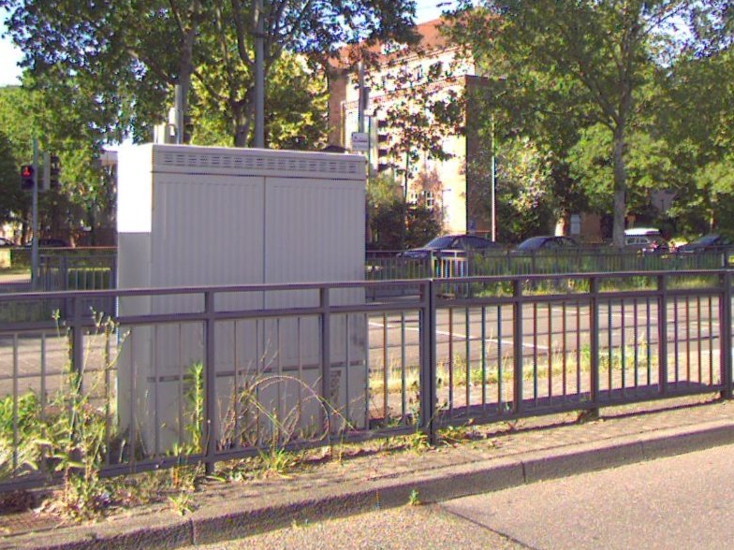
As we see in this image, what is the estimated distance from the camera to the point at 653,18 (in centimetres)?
4192

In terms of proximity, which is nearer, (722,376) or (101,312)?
(101,312)

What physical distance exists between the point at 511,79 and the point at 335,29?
27.7 feet

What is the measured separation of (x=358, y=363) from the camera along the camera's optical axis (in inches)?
355

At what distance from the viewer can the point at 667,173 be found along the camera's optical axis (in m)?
63.0

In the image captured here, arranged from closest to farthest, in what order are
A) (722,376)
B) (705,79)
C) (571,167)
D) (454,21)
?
(722,376), (454,21), (705,79), (571,167)

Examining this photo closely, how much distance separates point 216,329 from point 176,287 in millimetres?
483

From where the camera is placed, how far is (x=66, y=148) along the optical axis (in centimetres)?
6758

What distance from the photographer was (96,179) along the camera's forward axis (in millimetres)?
61338

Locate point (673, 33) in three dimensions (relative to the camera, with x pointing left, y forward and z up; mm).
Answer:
(-13744, 42214, 10538)

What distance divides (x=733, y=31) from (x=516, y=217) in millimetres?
17044

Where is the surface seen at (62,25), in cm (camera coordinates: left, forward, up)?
(801, 2322, 626)

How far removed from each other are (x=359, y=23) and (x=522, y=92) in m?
10.8

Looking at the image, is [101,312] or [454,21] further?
[454,21]

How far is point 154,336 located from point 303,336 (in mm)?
933

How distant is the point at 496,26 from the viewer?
114ft

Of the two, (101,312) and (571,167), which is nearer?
(101,312)

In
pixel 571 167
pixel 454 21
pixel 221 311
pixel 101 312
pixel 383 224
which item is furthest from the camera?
pixel 571 167

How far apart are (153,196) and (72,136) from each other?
2553 inches

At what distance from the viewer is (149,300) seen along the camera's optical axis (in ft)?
15.9

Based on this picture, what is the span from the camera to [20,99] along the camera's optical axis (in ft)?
212

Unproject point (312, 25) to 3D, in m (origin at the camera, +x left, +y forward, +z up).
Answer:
(1.94, 31.64, 8.38)

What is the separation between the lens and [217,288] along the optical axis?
5.01m
